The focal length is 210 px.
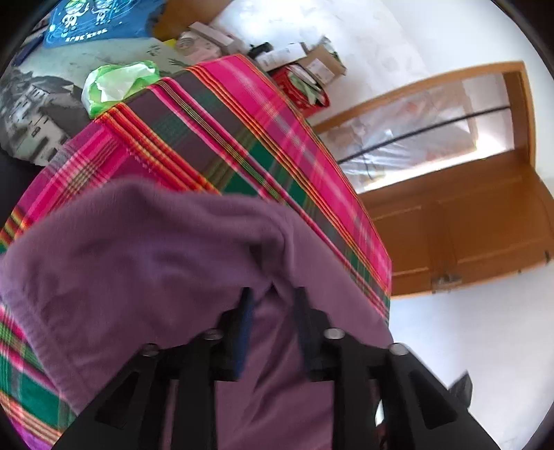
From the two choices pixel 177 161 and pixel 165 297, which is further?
pixel 177 161

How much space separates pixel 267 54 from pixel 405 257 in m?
1.407

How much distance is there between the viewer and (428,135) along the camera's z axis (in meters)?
1.204

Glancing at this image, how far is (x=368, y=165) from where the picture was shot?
64.72 inches

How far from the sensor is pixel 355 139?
1.474 m

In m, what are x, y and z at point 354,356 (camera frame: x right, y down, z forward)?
(0.028, 0.043, 0.065)

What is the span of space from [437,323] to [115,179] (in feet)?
5.031

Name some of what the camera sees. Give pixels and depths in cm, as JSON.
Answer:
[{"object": "plaid-covered bed", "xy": [221, 138], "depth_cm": 22.5}]

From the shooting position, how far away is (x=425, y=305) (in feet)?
3.615

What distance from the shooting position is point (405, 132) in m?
1.268

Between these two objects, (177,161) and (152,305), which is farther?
(177,161)

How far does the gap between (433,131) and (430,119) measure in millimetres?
114

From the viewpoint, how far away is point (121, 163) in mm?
136

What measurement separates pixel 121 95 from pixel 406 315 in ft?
5.349

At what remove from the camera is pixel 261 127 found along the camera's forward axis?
0.935 ft

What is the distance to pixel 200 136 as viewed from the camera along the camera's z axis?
0.663ft

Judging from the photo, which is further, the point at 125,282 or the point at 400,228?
the point at 400,228

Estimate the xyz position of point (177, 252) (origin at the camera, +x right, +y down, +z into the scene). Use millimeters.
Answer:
(-72, 10, 144)
